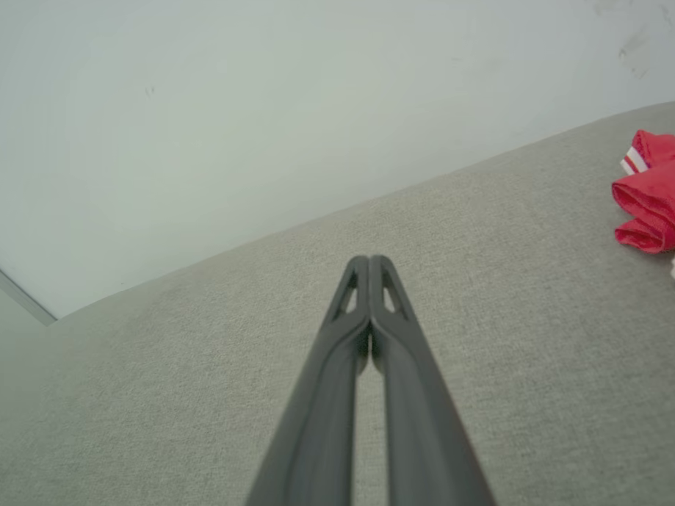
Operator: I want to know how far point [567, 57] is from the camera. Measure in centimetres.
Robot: 52.0 centimetres.
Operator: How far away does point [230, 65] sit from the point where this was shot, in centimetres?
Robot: 60.0 centimetres.
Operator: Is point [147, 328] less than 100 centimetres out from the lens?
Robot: Yes.
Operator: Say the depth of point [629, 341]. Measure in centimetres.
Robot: 17.8 centimetres.
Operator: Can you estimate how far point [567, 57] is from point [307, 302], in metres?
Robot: 0.557 metres.
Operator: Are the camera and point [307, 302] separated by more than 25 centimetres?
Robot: Yes.
